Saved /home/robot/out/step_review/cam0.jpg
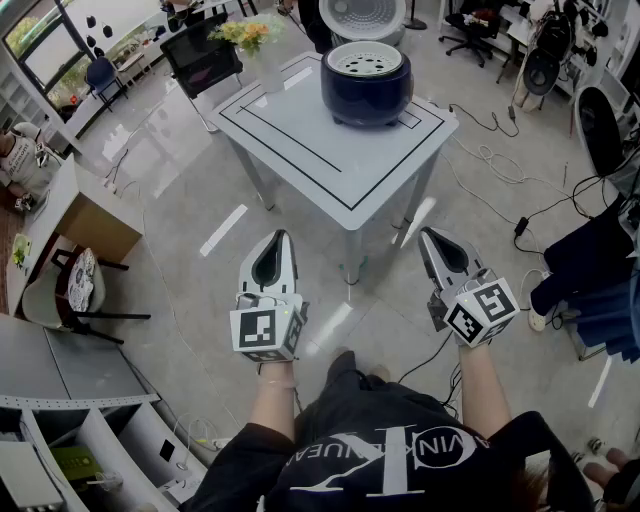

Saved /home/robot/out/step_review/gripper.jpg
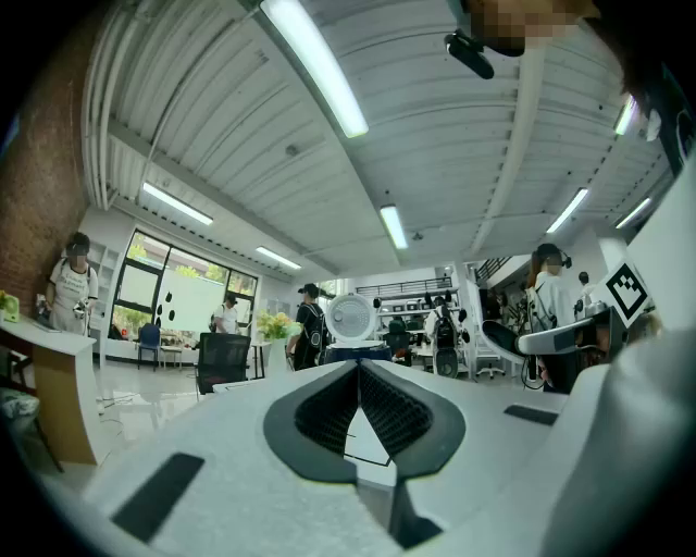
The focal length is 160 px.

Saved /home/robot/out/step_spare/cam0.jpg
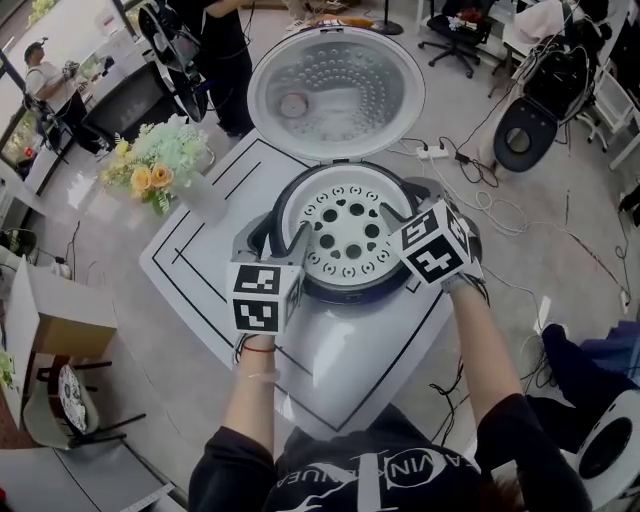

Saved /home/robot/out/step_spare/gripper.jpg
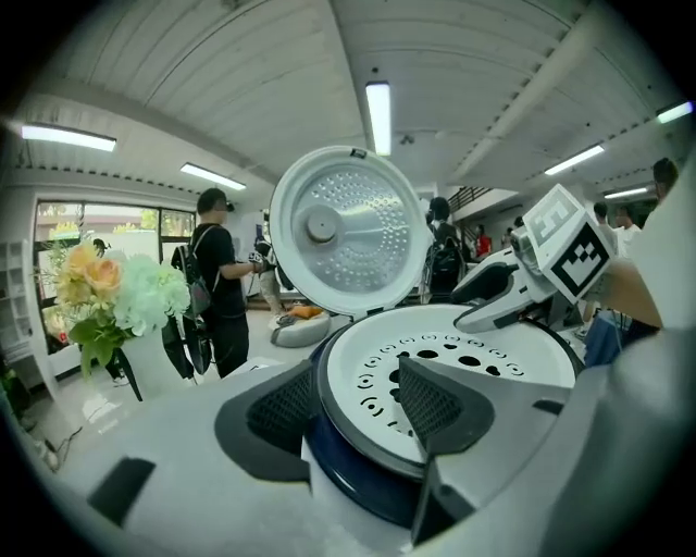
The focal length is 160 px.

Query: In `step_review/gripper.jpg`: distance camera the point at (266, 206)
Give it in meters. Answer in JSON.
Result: {"result_m": 2.3}
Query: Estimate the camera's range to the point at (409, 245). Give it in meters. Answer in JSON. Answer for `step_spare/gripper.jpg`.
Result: {"result_m": 0.3}
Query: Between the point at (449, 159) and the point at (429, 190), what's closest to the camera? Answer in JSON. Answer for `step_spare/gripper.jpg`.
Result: {"result": "point at (449, 159)"}
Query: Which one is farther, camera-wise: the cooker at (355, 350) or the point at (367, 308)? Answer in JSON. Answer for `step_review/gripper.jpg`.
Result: {"result": "point at (367, 308)"}
